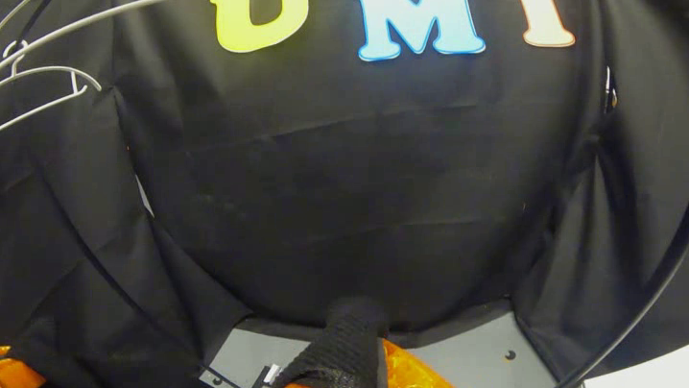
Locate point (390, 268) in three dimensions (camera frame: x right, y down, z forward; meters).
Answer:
(0.139, 0.261, 0.913)

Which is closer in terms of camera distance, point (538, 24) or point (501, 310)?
point (538, 24)

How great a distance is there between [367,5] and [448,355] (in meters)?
1.264

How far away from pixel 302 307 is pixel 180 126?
32.05 inches

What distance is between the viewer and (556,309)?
809mm

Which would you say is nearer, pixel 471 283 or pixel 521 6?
pixel 521 6

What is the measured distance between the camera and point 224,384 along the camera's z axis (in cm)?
84.2

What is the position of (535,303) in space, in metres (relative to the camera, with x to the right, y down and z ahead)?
(0.685, 0.443, 0.880)

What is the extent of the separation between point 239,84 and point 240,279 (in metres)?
0.734

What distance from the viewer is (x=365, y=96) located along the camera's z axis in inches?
30.30

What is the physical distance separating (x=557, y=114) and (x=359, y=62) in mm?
584

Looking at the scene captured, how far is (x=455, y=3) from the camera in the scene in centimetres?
66.4

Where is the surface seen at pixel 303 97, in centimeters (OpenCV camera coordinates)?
(-11.2, -29.4, 78.2)

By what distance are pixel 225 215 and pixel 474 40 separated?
93.9cm

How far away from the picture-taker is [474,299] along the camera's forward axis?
38.60 inches

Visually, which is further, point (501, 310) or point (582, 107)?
point (501, 310)

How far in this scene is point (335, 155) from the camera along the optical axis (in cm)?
82.2

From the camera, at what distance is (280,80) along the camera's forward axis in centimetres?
77.1

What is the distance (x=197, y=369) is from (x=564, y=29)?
1.830 m

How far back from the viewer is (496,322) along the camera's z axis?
95.8 centimetres

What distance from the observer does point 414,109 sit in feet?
2.521
